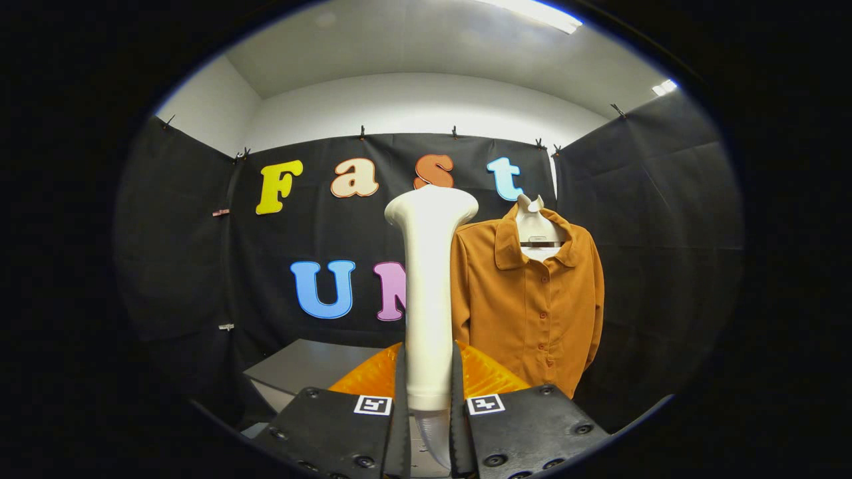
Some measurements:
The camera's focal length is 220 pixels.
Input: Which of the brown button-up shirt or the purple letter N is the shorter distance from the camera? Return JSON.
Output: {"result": "brown button-up shirt"}
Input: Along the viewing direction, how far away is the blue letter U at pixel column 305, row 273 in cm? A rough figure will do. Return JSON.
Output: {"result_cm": 89}
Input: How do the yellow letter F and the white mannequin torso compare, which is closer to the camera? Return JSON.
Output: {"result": "white mannequin torso"}
